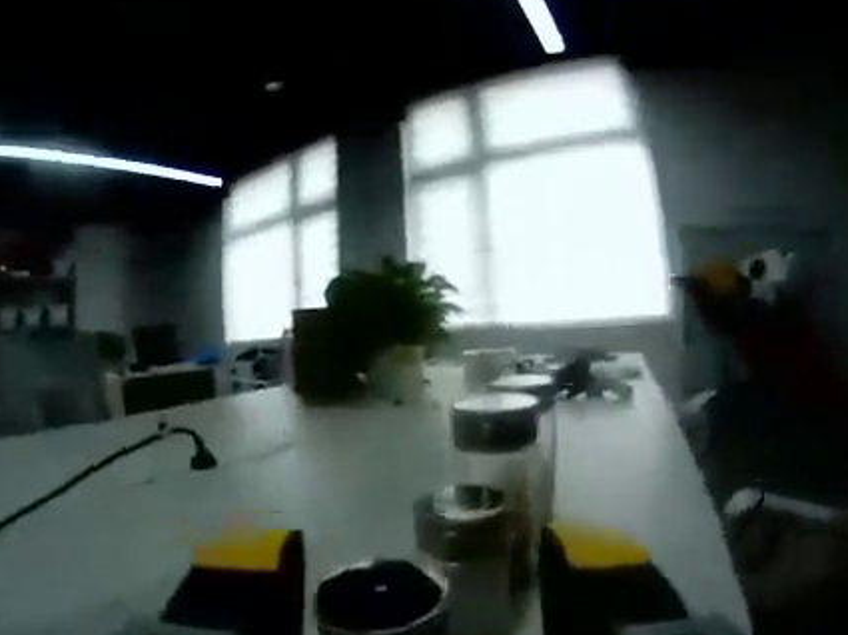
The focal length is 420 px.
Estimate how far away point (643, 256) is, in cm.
226.0
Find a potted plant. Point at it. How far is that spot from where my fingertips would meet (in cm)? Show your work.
Where the fingertips would meet: at (417, 511), depth ≈ 12.4 cm
Potted plant: at (388, 312), depth ≈ 111.0 cm
Ahead = object depth - fingertip depth = 111.0 - 12.4 = 98.6 cm
Right of the fingertips ≈ -9.7 cm
Down from the fingertips ≈ -15.2 cm
Distance = sqrt(ahead^2 + right^2 + down^2) = sqrt(98.6^2 + (-9.7)^2 + (-15.2)^2) = 100.2 cm
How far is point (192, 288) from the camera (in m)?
4.828
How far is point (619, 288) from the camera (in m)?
2.358
